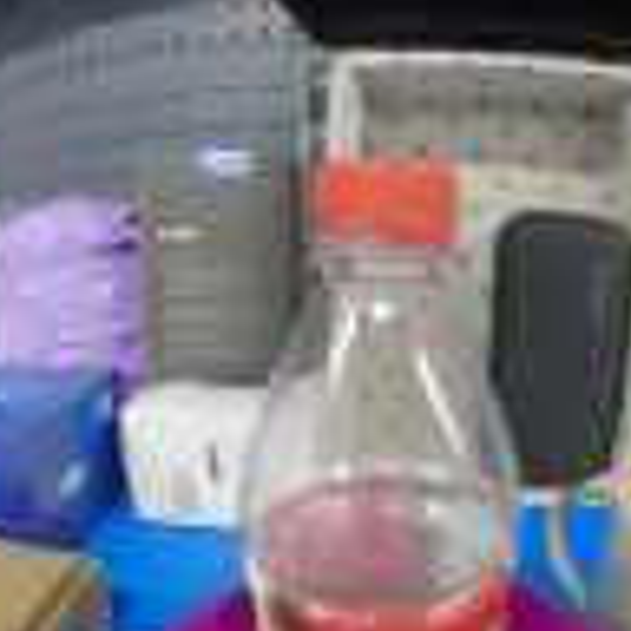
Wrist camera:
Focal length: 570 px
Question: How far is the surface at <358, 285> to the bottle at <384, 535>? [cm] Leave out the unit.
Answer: 4.5

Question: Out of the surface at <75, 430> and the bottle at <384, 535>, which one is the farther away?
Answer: surface at <75, 430>

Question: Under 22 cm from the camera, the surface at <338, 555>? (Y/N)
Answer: Y

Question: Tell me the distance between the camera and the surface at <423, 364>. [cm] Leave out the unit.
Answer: 9.8

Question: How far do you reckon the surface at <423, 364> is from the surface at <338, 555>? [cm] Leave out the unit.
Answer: 3.6

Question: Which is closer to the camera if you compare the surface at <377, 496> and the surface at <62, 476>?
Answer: surface at <377, 496>

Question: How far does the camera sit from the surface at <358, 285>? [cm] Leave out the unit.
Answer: 10.5

